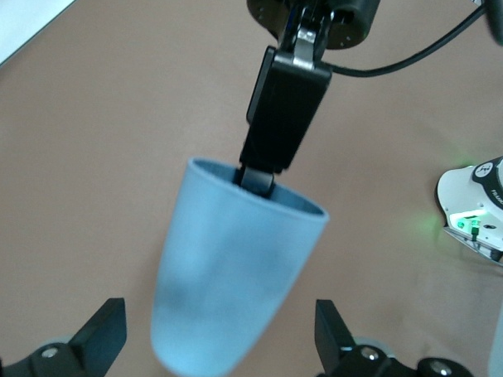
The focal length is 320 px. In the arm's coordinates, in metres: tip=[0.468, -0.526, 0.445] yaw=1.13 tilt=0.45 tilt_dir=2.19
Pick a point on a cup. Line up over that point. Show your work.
Cup: at (230, 286)
Going straight down, the gripper lands at: (199, 311)
Error right in the picture ≈ 0.022 m
Error up in the picture ≈ 0.019 m
Picture right, in the arm's axes = (cos(yaw), sin(yaw)) = (cos(1.13), sin(1.13)) = (0.427, 0.904)
Picture up, in the arm's axes = (-sin(yaw), cos(yaw)) = (-0.904, 0.427)
Move = error right × picture right + error up × picture up = 0.022 × (0.427, 0.904) + 0.019 × (-0.904, 0.427) = (-0.008, 0.028) m
New position = tip + move = (0.468, -0.526) + (-0.008, 0.028) = (0.460, -0.498) m
Length of the move = √((-0.008)² + 0.028²) = 0.029 m
Already lined up (within 0.02 m)? 0.029 ≥ 0.02, so no
